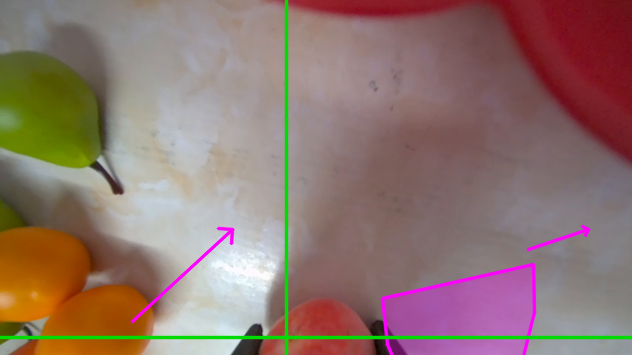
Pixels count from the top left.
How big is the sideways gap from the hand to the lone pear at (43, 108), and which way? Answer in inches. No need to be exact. From here, 3 in left.
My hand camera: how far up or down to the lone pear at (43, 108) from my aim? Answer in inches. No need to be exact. You need 3 in up.
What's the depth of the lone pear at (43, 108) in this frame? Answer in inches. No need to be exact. Somewhere near 3 in.
